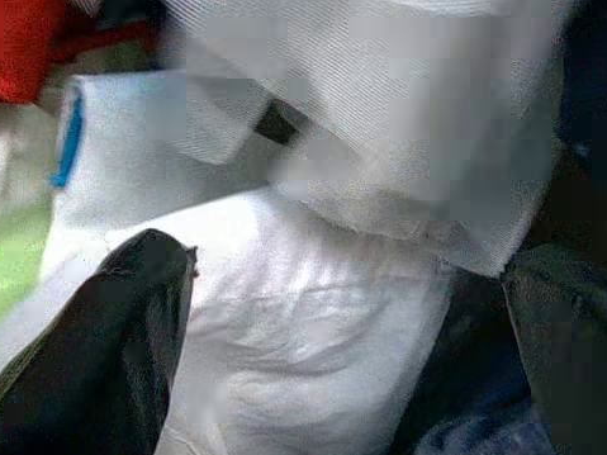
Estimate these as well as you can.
The white dress hem at (335, 328) and the point at (24, 90) sit about 16.2 cm from each other.
The camera sees the white dress hem at (335, 328) at a depth of 24.7 cm.
The camera depth at the point at (559, 350) is 8.2 cm.
Along the camera's viewing axis, the point at (24, 90) is 17.7 cm out.
The camera sees the point at (205, 232) at a depth of 19.0 cm.
The depth of the point at (413, 232) is 19.4 cm.
